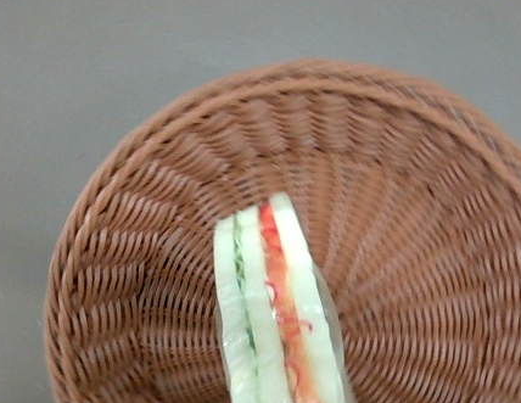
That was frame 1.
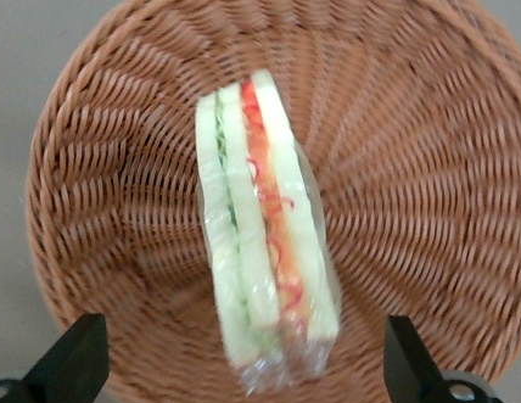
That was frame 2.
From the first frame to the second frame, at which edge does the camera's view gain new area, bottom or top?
bottom
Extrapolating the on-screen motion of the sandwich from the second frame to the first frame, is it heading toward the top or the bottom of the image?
the bottom
